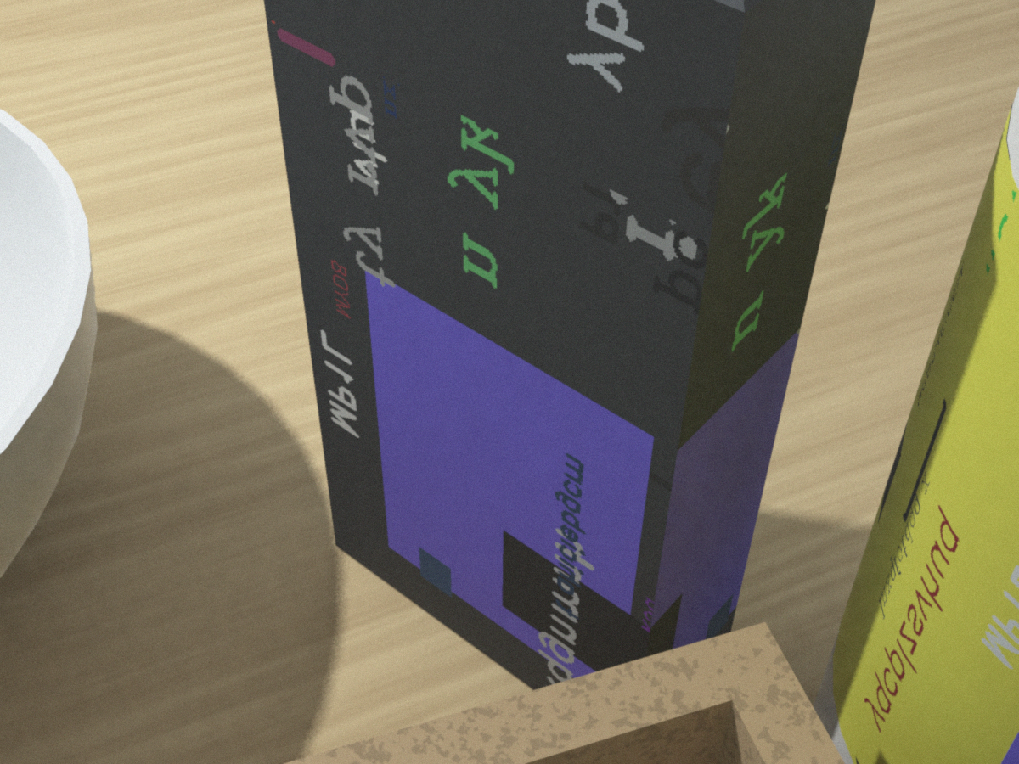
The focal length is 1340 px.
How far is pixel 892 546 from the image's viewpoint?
0.206m

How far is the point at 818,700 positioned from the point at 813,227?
0.334 ft

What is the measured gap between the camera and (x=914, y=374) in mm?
355

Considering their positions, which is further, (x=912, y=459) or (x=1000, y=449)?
(x=912, y=459)

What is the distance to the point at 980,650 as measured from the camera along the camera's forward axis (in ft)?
0.606

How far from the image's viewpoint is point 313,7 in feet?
0.669

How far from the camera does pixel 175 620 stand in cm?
29.8

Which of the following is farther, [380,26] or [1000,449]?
[380,26]

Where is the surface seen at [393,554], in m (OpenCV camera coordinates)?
(-0.025, 0.038, 0.294)

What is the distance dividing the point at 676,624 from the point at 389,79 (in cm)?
11.6

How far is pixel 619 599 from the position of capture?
242 millimetres

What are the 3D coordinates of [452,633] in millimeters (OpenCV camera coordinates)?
(-13, 56, 296)

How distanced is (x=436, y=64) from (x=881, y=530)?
3.97 inches

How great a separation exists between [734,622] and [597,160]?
0.490 feet

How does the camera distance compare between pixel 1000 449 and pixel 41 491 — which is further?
pixel 41 491

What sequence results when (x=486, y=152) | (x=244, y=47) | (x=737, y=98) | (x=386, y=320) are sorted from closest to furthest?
(x=737, y=98) → (x=486, y=152) → (x=386, y=320) → (x=244, y=47)

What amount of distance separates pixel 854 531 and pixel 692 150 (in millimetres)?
172

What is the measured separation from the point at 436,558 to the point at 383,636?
1.05 inches

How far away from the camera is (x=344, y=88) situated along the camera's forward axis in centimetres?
21.0

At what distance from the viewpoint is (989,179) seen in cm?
17.3

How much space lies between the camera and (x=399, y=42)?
0.640 feet

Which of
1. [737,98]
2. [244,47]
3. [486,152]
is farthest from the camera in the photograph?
[244,47]

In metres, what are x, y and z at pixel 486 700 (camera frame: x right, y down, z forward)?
(-0.005, 0.068, 0.285)
